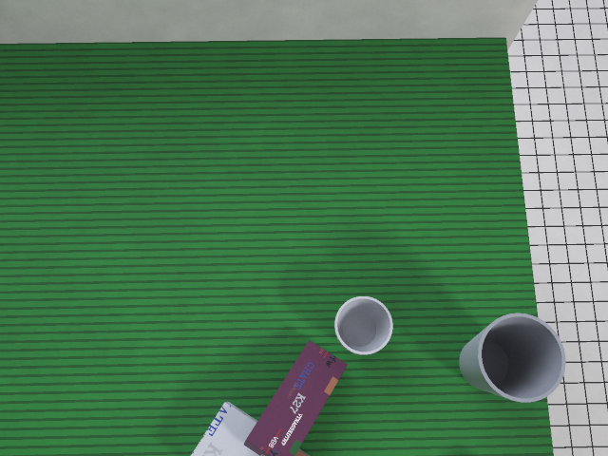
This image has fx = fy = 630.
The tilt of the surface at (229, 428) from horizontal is 0 degrees.
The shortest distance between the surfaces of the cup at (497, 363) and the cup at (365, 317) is 2.7 inches.
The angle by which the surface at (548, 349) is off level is 84 degrees.
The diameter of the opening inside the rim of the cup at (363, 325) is 1.9 inches.
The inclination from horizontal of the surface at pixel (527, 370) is 84 degrees.
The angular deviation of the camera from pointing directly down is 15 degrees.
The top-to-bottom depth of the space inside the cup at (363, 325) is 1.6 inches.
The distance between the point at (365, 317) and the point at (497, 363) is 5.3 inches.
